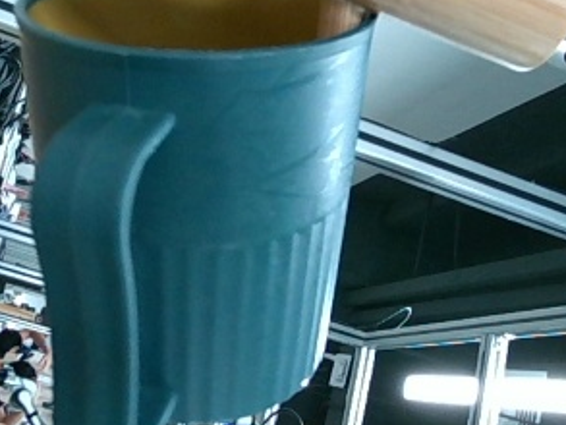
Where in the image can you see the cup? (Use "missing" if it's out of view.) (198,199)
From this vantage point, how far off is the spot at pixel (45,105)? 14.6 centimetres.
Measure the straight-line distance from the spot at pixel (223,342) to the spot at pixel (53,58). 7.1 centimetres.
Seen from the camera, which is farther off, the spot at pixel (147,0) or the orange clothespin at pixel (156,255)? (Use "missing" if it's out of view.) missing
